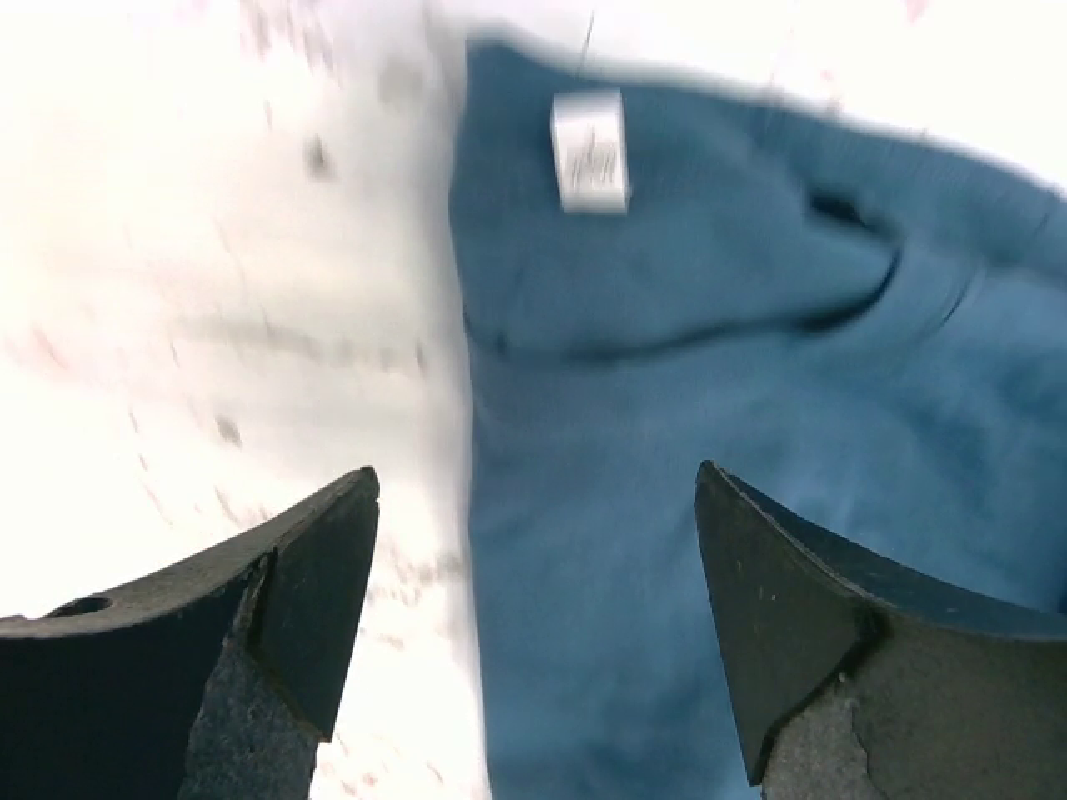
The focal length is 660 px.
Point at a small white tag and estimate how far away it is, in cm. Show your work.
Pixel: (587, 120)
Edges: (555, 156), (623, 151)
Size in the image = sqrt((623 - 555)^2 + (156 - 151)^2) = 68 px
True size ≈ 1.4 cm
Distance = focal length * true size / size in the image = 660 * 1.4 / 68 = 13.6 cm
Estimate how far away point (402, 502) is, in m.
0.205
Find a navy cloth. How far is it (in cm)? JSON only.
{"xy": [821, 342], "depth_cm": 17.8}
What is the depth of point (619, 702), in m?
0.202
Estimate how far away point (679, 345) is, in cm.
17.6
